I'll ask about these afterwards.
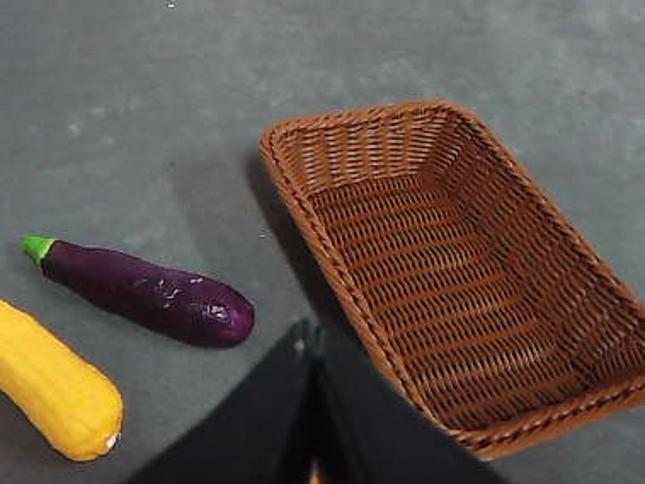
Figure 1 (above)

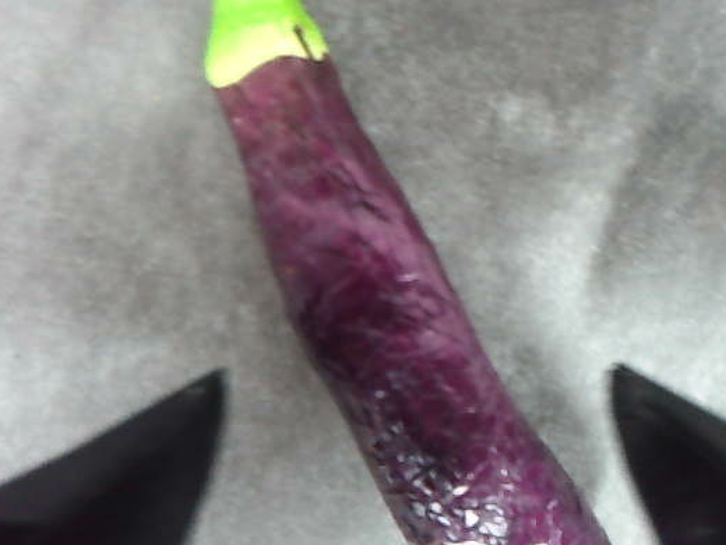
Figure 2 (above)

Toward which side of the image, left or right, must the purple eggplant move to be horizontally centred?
Left.
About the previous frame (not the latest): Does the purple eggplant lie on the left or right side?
Left.
